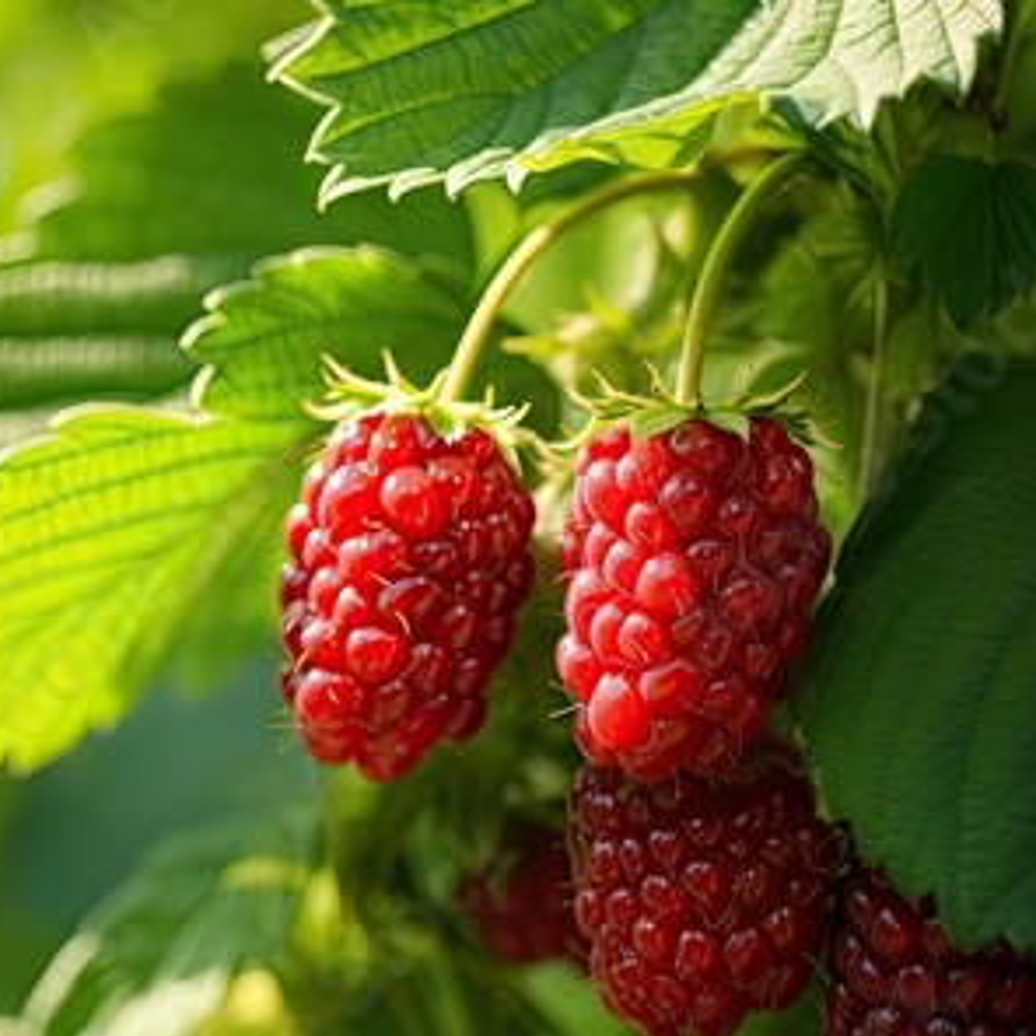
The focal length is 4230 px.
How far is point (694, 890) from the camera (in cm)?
28.0
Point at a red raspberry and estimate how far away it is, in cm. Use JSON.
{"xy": [400, 589], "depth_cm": 28.3}
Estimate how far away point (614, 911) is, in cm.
28.5
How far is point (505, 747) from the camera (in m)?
0.308
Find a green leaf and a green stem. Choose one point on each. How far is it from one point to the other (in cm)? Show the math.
Green leaf: pixel (61, 327), depth: about 33.5 cm
Green stem: pixel (722, 267), depth: about 28.3 cm
Gap across the image: about 4.6 cm
Depth gap = 33.5 - 28.3 = 5.2 cm
Straight-line distance = sqrt(gap across the image^2 + depth gap^2) = sqrt(4.6^2 + 5.2^2) = 6.9 cm
